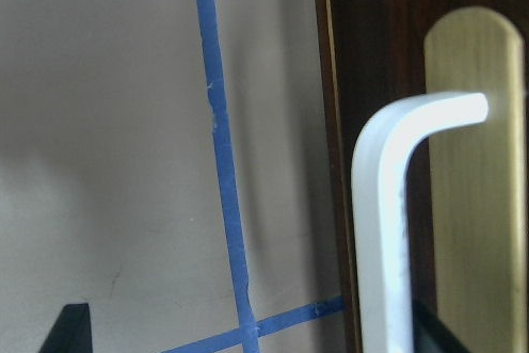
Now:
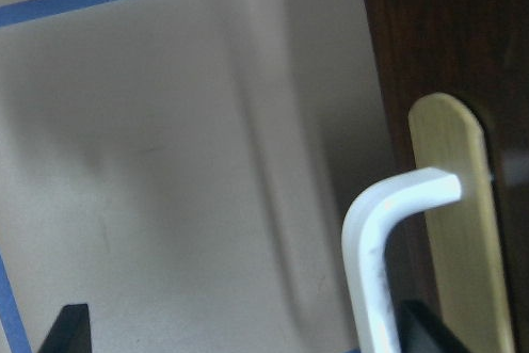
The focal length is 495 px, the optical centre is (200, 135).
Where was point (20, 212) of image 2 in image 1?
out of view
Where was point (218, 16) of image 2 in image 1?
out of view
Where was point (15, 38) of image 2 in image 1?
out of view
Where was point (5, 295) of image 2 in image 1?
out of view
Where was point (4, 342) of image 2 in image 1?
out of view
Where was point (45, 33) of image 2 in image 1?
out of view
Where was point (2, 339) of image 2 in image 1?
out of view
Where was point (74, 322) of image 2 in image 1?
on the gripper
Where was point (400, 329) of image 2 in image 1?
on the gripper
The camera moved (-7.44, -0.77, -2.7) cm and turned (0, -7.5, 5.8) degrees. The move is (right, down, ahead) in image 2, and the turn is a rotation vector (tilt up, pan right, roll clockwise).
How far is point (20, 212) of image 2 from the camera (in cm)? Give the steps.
Match in image 1: out of view, so can't triangulate
Depth ≈ 26.2 cm
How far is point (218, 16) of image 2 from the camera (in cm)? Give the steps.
Match in image 1: out of view, so can't triangulate
Depth ≈ 27.0 cm
